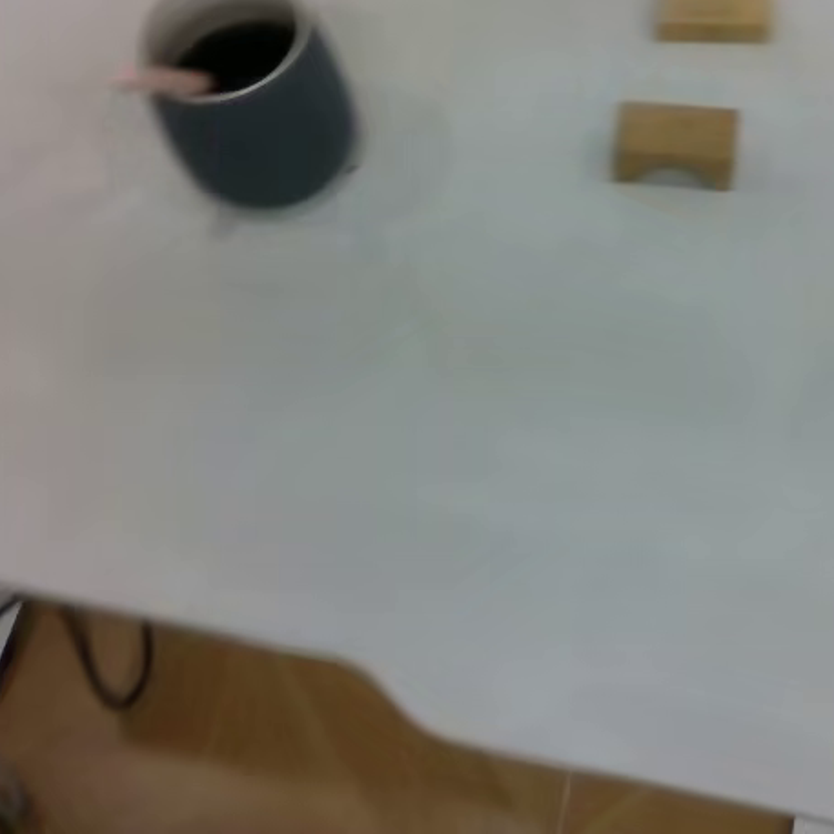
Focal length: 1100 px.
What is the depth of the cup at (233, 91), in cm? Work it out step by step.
Actual size ≈ 8.4 cm
Opposite edges: (162, 127), (326, 45)
Size in the image = √((326 − 162)² + (127 − 45)²) = 183 px
Distance = focal length × actual size ÷ size in the image = 1100 × 8.4 ÷ 183 = 50.5 cm
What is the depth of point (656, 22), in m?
0.56
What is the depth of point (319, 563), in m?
0.47
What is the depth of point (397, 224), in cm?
52.8
